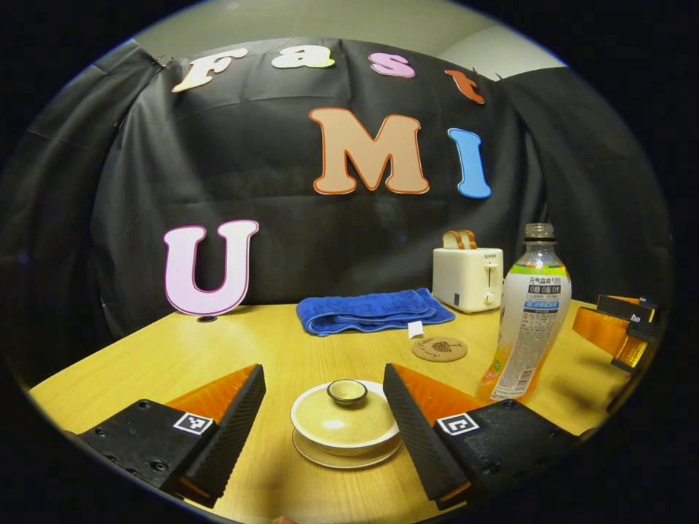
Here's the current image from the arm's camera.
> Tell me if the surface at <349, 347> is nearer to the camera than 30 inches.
yep
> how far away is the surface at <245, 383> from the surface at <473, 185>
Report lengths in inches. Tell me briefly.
The straight-line distance between the surface at <473, 185> and the surface at <245, 383> is 31.1 inches.
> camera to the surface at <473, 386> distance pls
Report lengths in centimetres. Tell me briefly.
The camera is separated from the surface at <473, 386> by 19.8 centimetres.
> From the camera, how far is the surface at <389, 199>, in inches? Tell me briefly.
The depth of the surface at <389, 199> is 23.8 inches.
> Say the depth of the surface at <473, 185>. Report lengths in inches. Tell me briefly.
The estimated depth of the surface at <473, 185> from the camera is 25.1 inches.
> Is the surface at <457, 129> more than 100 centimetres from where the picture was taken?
nope
